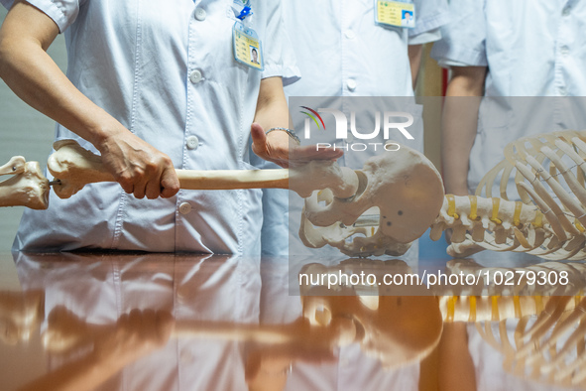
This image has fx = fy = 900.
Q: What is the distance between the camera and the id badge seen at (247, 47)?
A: 1.44m.
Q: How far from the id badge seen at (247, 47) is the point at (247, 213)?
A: 0.27m.
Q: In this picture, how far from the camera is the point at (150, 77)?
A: 1.36m.
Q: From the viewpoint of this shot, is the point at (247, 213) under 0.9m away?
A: No.
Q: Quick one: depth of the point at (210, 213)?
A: 1.39m.
